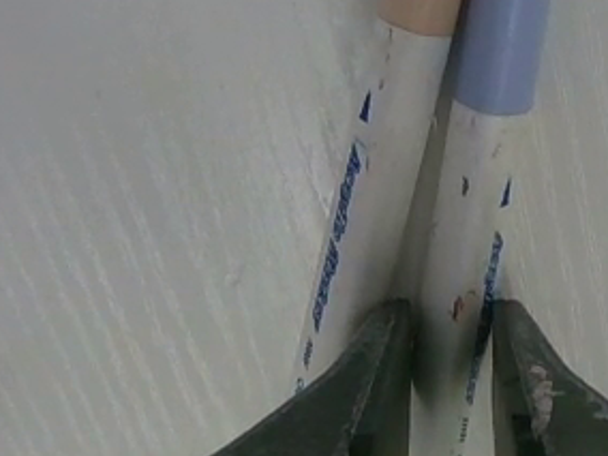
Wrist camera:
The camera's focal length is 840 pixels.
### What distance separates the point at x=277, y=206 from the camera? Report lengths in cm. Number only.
14.8

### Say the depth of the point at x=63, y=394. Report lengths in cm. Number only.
17.2

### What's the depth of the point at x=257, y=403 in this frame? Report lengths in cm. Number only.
16.3

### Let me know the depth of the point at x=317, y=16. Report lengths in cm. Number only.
13.5

